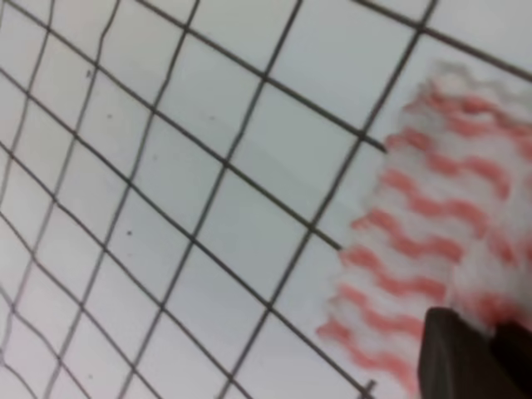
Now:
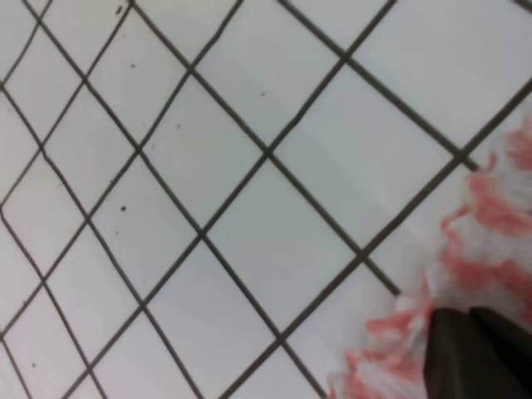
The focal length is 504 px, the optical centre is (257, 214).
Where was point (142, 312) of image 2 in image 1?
[163, 313]
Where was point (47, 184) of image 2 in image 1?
[66, 227]
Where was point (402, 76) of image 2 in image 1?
[309, 82]
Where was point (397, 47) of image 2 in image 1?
[300, 61]
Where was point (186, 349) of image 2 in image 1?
[202, 332]
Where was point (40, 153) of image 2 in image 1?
[54, 203]
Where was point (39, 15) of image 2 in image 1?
[27, 90]
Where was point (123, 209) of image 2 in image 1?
[129, 233]
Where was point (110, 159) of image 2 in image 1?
[110, 195]
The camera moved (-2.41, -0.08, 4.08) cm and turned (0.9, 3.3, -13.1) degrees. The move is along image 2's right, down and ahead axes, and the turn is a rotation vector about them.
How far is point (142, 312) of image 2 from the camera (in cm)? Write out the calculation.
In image 1: (163, 313)
Lens distortion: small
Corrected for the turn = (163, 313) rotated by (-0.9, -3.3, 13.1) degrees = (111, 295)
Shift in x = 111 - 142 = -31 px
Pixels from centre = 111 - 257 = -146 px
Depth = (focal length * move right - pixels from centre * move ahead) / shift = (504 * (-2.41) - (-146) * 4.08) / (-31) = (-1214.64 - (-595.68)) / (-31) = -618.96 / (-31) = 20.0 cm
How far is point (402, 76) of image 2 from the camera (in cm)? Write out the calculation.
In image 1: (309, 82)
Lens distortion: small
Corrected for the turn = (309, 82) rotated by (-0.9, -3.3, 13.1) degrees = (307, 103)
Shift in x = 307 - 402 = -95 px
Pixels from centre = 307 - 257 = 50 px
Depth = (focal length * move right - pixels from centre * move ahead) / shift = (504 * (-2.41) - 50 * 4.08) / (-95) = (-1214.64 - 204) / (-95) = -1418.64 / (-95) = 14.9 cm
